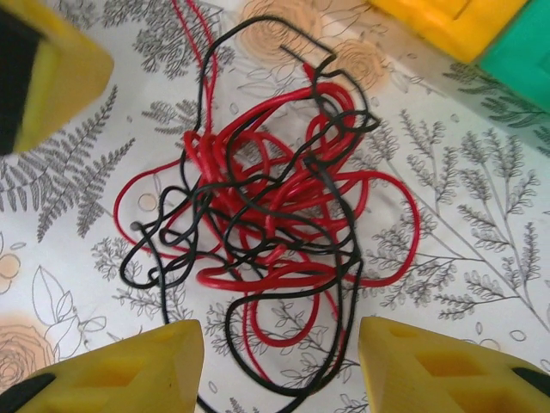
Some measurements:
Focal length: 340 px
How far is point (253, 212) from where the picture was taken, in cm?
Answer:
13.9
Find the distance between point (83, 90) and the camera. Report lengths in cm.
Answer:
9.9
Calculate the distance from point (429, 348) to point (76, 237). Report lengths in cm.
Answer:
14.5
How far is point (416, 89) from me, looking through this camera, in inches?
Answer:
6.2
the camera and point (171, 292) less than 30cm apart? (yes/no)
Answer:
yes
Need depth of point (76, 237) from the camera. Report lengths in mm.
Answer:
148
